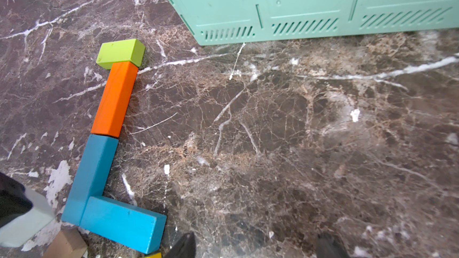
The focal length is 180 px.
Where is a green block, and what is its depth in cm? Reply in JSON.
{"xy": [120, 53], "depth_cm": 23.0}
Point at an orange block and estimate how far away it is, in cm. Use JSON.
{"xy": [114, 98], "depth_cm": 21.3}
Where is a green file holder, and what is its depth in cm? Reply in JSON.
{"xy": [332, 8], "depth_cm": 15.1}
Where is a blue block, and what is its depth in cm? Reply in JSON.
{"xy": [94, 169], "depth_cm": 19.5}
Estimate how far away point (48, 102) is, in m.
0.27
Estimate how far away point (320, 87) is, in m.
0.17
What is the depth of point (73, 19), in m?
0.31
